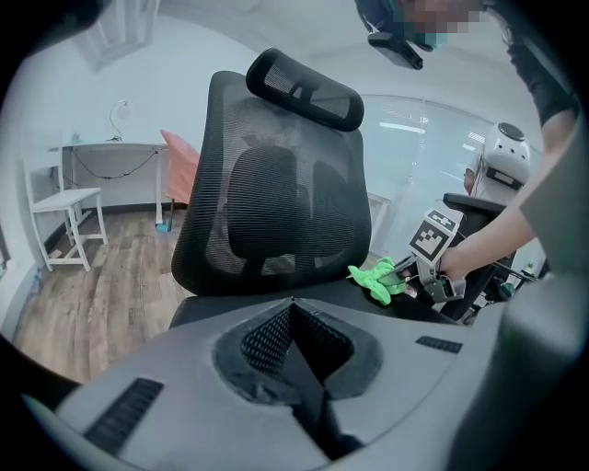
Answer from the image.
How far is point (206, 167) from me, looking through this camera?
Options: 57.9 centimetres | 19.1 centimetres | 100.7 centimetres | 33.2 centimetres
19.1 centimetres
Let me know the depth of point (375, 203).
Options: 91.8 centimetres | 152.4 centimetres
152.4 centimetres
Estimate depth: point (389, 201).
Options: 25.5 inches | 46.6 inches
46.6 inches
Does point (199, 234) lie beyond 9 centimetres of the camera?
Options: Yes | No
Yes
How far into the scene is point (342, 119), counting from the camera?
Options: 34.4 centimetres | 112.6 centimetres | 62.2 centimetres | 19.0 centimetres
34.4 centimetres
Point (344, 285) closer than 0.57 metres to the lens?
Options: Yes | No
Yes
